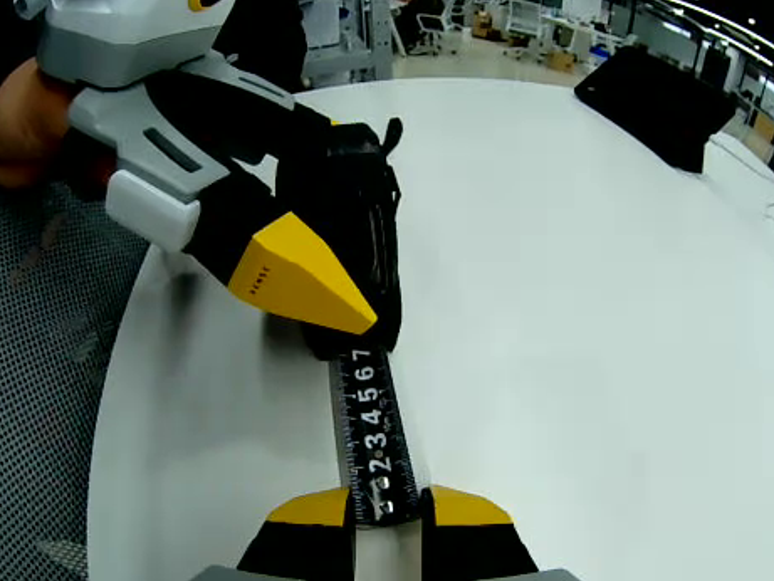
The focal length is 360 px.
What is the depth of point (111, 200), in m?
0.089
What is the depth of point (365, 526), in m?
0.110
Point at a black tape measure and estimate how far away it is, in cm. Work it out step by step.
Position in the image: (373, 444)
Edge pixels: (340, 444), (402, 430)
Span in the image = sqrt((402 - 340)^2 + (444 - 430)^2) = 64 px
Real span: about 2.3 cm
Distance from the camera = focal length * real span / span in the image = 360 * 2.3 / 64 = 12.9 cm
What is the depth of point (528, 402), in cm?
14.8
